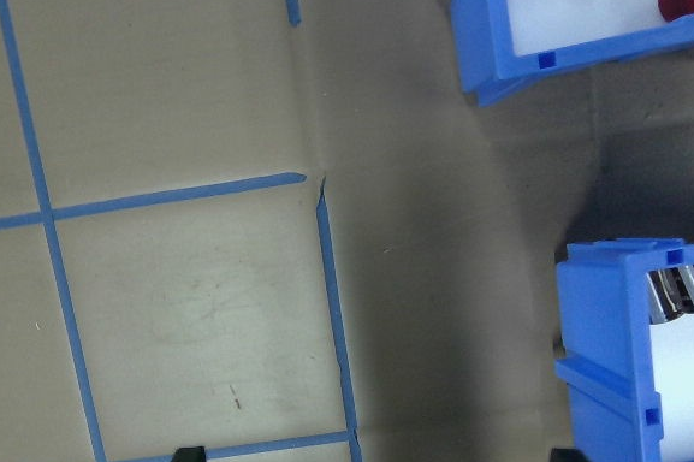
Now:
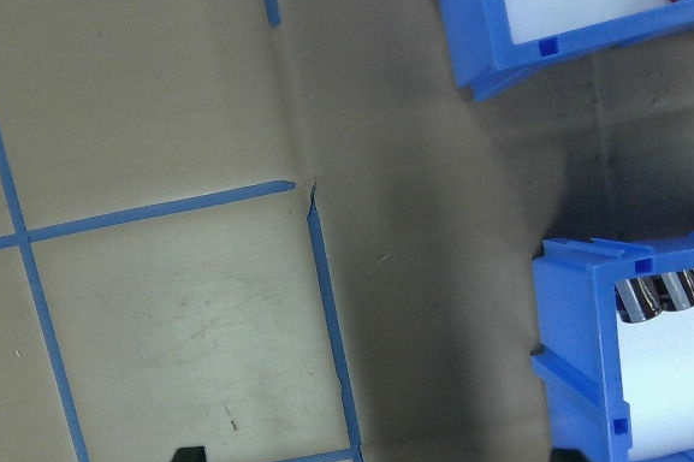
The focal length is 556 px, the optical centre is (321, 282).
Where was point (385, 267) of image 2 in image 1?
[388, 260]
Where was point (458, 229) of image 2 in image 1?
[459, 226]
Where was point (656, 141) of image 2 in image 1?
[648, 152]
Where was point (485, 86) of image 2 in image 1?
[489, 92]
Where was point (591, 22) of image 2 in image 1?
[591, 37]
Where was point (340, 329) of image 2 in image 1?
[343, 316]
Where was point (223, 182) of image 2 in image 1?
[238, 172]
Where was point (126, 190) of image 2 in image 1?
[147, 176]
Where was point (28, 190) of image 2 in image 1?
[54, 172]
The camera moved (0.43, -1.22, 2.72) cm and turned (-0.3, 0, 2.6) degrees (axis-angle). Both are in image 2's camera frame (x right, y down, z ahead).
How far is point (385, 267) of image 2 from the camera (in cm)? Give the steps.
In image 1: (388, 260)
Lens distortion: small
Corrected for the turn = (388, 260) rotated by (0.3, 0, -2.6) degrees = (387, 254)
Parallax in y = 254 - 267 = -13 px
Pixels from centre = 254 - 282 = -28 px
Depth = (focal length * move down - pixels from centre * move ahead) / parallax = (556 * (-1.22) - (-28) * 2.72) / (-13) = (-678.32 - (-76.16)) / (-13) = -602.16 / (-13) = 46.3 cm
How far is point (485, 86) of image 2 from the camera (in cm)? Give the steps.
In image 1: (489, 92)
Lens distortion: small
Corrected for the turn = (489, 92) rotated by (0.3, 0, -2.6) degrees = (480, 81)
Parallax in x = 480 - 485 = -5 px, too small to triangulate
Estimated depth ~ 40.7 cm
